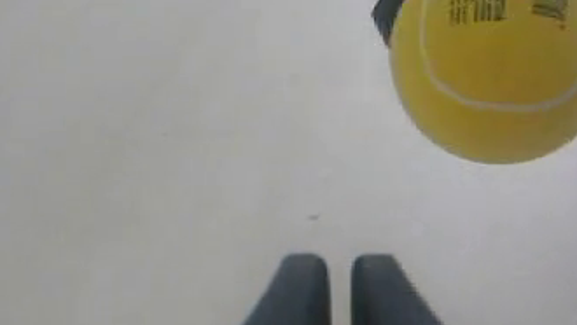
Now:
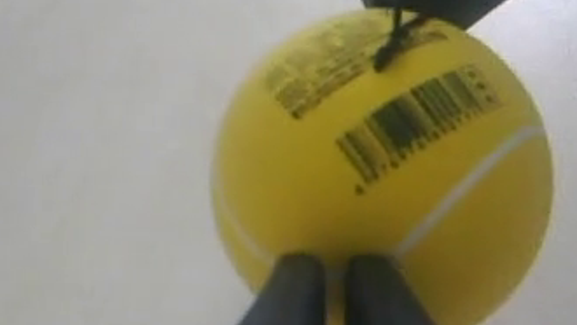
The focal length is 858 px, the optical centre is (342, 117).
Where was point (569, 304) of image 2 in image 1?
[576, 285]
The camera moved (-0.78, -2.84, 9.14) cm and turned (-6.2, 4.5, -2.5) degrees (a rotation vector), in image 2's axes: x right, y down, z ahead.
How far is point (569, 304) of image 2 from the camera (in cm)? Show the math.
In image 1: (576, 285)
Lens distortion: small
Without the rotation = (576, 285) rotated by (6.2, -4.5, 2.5) degrees = (497, 196)
Shift in y = 196 − 304 = -108 px
Pixels from centre = 196 − 117 = 79 px
Depth = (focal length × move down − pixels from centre × move ahead) ÷ shift = (858 × (-2.84) − 79 × 9.14) ÷ (-108) = (-2436.72 − 722.06) ÷ (-108) = -3158.78 ÷ (-108) = 29.2 cm
